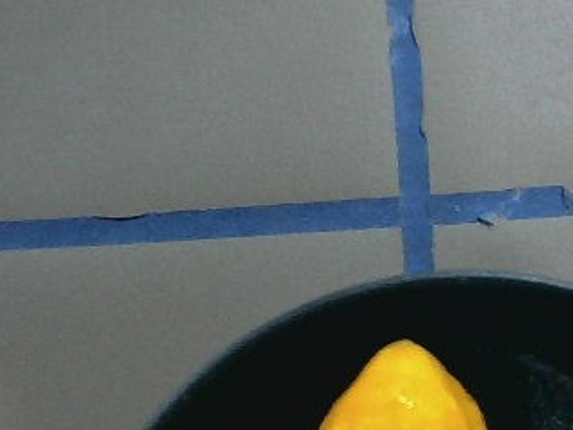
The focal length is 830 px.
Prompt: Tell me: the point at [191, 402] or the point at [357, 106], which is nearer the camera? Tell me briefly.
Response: Closer: the point at [191, 402]

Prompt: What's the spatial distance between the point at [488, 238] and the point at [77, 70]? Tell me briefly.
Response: approx 14.9 centimetres

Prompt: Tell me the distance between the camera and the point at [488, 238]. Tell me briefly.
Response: Looks like 26.3 centimetres.

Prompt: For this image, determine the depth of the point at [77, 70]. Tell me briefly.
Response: I'd say 29.0 centimetres.

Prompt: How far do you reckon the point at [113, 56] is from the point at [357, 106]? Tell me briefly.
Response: Close to 8.5 centimetres.

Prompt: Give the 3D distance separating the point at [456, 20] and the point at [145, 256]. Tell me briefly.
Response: About 12.9 centimetres apart.

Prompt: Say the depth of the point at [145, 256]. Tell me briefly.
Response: Around 27.7 centimetres.

